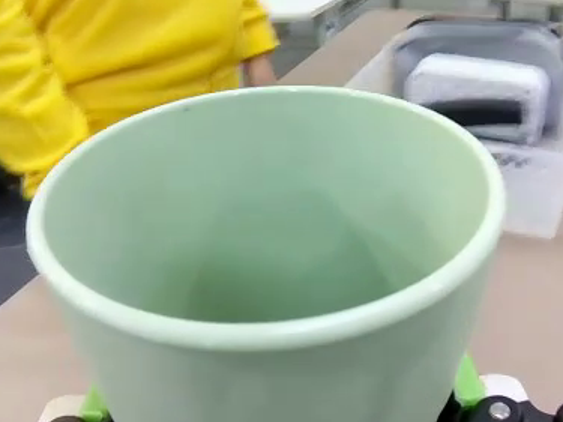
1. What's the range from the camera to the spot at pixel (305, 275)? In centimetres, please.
About 14.2 centimetres.
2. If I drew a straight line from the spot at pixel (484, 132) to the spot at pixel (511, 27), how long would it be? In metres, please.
About 0.129 metres.
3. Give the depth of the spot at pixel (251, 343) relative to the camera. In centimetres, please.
About 6.2 centimetres.
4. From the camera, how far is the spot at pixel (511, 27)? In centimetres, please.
About 51.4 centimetres.
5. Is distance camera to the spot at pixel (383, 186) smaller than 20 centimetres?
Yes.
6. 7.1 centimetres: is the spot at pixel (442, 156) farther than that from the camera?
Yes.
